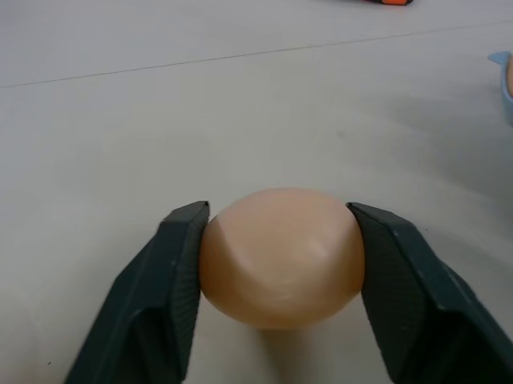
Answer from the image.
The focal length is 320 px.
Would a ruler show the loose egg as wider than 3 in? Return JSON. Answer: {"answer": false}
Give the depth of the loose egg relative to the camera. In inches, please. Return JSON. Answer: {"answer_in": 3.0}
